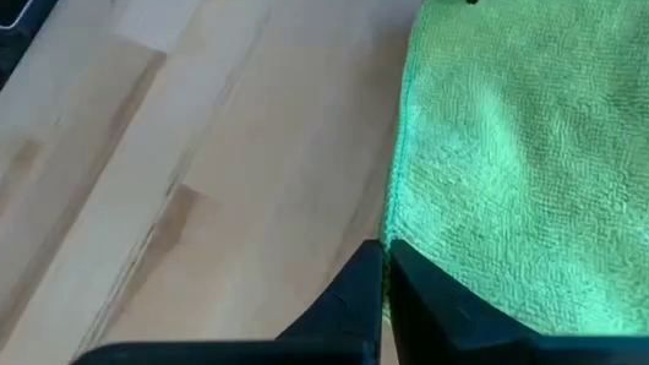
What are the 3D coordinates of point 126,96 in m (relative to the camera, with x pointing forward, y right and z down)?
(0.209, -0.101, -0.044)

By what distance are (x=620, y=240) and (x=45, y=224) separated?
9.80 inches

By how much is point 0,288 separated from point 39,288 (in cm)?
2.4

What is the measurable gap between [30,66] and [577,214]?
0.938 feet

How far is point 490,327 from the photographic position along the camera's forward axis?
0.195ft

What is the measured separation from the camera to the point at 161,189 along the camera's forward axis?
0.618 ft

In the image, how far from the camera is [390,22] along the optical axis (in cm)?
17.7

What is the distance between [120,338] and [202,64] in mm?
132

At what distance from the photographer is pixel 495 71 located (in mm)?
156

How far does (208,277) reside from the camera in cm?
17.0

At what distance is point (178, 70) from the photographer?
8.03 inches

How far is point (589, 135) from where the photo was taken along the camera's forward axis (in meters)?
0.140

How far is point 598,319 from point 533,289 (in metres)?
0.021

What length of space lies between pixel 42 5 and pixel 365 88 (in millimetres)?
203

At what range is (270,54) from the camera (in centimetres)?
19.1

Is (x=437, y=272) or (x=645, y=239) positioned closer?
(x=437, y=272)

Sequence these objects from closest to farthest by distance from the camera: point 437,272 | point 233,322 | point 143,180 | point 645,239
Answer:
point 437,272 → point 645,239 → point 233,322 → point 143,180

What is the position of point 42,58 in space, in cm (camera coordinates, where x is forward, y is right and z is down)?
(23.4, -15.9, -7.0)

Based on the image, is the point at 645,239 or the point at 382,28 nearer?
the point at 645,239

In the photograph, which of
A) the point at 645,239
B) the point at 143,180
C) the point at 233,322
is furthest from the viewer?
the point at 143,180

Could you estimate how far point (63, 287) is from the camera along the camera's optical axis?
0.189 metres

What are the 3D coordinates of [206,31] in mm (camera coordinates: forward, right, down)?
(206, -60, -77)

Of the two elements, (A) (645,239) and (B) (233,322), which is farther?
(B) (233,322)
